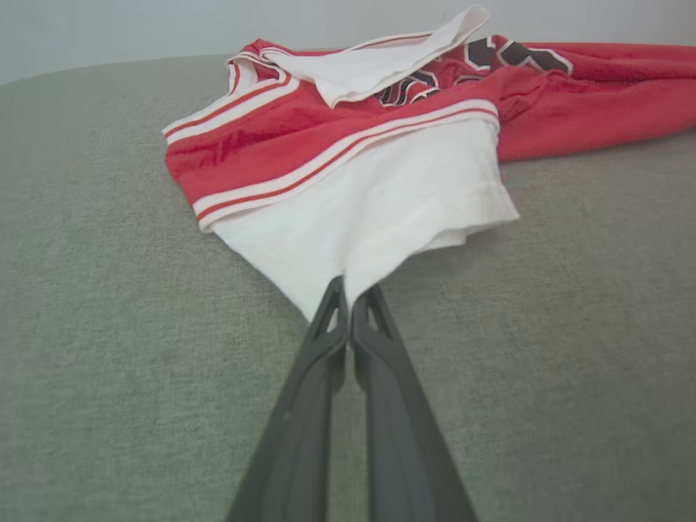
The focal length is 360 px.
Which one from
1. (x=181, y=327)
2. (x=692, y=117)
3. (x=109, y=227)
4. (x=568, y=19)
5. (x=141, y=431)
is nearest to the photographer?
(x=141, y=431)

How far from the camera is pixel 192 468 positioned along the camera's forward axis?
11.8 centimetres

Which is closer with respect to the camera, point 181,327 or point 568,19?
point 181,327

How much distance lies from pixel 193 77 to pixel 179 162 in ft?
0.516

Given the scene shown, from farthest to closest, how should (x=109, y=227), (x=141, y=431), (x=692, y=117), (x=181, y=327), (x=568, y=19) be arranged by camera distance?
(x=568, y=19), (x=692, y=117), (x=109, y=227), (x=181, y=327), (x=141, y=431)

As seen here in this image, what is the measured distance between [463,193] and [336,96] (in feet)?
0.386

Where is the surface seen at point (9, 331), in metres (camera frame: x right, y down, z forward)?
(-0.148, 0.031, 0.147)

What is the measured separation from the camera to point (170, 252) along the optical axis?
176mm

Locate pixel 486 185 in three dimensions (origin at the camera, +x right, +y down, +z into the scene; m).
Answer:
(0.061, -0.033, 0.156)

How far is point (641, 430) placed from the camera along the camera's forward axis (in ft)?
0.429

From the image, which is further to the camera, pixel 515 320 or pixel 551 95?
pixel 551 95

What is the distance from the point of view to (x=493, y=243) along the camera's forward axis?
0.608 ft

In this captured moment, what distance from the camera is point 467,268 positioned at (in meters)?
0.175

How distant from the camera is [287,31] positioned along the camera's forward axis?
55.2cm

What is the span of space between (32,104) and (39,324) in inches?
9.67

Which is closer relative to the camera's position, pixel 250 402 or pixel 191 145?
pixel 250 402

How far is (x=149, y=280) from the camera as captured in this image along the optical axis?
0.166 metres

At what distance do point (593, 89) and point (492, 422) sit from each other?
0.781ft

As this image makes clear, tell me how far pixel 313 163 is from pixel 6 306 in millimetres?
160

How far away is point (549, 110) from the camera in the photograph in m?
0.228

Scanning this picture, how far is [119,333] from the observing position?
5.84 inches

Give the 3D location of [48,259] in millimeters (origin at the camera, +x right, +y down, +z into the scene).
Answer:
(-149, -1, 172)

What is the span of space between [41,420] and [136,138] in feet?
0.612
